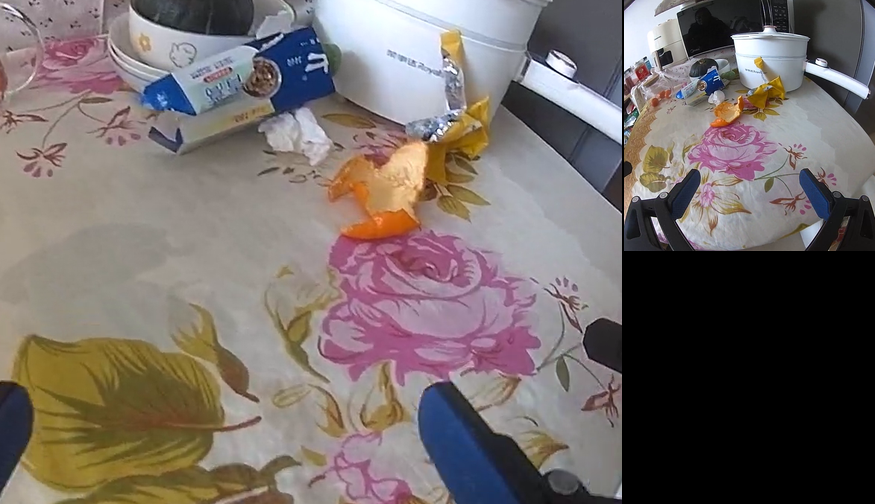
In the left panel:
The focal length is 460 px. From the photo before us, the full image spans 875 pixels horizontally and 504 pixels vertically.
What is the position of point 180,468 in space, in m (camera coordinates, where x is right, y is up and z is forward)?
(-0.054, -0.097, 0.180)

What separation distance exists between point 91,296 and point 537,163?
46.7 cm

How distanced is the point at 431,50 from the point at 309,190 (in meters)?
0.17

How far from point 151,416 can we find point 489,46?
0.38m

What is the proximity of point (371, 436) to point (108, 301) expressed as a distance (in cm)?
15.6

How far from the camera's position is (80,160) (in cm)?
29.6

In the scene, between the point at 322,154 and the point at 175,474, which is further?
the point at 322,154

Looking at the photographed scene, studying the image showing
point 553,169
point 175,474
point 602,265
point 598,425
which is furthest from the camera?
point 553,169

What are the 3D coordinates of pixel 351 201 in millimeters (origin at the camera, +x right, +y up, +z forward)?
(29, 36, 332)

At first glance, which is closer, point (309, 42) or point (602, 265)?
point (309, 42)

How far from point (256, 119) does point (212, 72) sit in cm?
5.0

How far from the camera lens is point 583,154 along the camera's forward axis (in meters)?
0.59

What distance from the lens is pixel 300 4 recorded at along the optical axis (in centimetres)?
54.4

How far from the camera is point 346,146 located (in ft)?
1.26

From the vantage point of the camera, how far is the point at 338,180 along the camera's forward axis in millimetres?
317

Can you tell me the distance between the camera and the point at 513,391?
0.25m

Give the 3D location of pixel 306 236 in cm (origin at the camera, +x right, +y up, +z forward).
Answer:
(-0.3, 1.0, 29.8)

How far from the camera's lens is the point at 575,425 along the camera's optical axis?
0.24m

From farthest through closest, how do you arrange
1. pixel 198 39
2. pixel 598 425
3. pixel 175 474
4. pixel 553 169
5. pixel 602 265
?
pixel 553 169 > pixel 602 265 > pixel 198 39 > pixel 598 425 > pixel 175 474

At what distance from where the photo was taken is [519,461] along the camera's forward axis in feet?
0.26

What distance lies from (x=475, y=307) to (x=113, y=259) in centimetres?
23.1

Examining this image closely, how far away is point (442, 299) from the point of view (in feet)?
0.95

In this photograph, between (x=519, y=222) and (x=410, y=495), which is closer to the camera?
(x=410, y=495)
